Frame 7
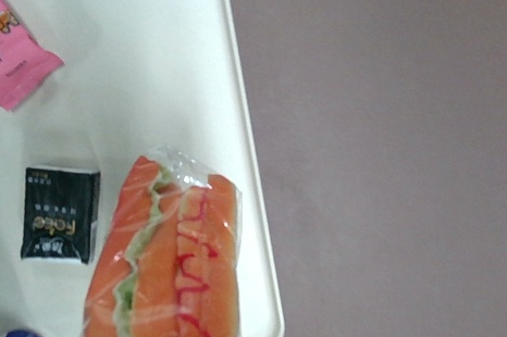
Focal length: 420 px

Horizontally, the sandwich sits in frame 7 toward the left.
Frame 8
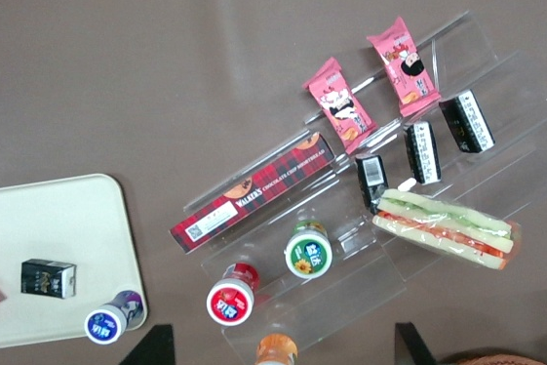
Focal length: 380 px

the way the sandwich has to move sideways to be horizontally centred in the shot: left.
